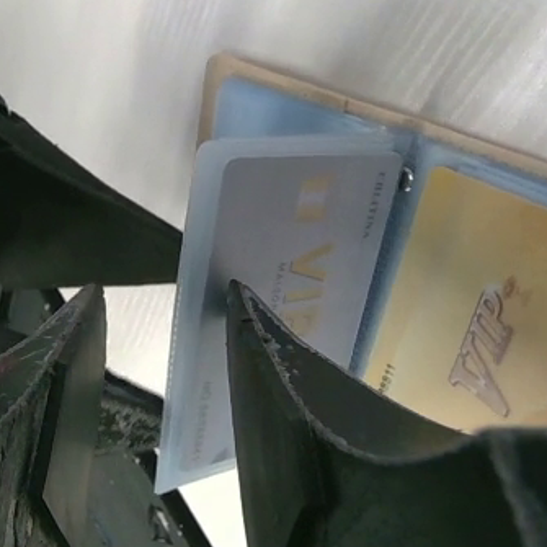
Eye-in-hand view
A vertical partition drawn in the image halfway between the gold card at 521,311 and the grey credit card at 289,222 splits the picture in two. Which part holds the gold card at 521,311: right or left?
Right.
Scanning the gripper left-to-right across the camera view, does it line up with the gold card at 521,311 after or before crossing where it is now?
After.
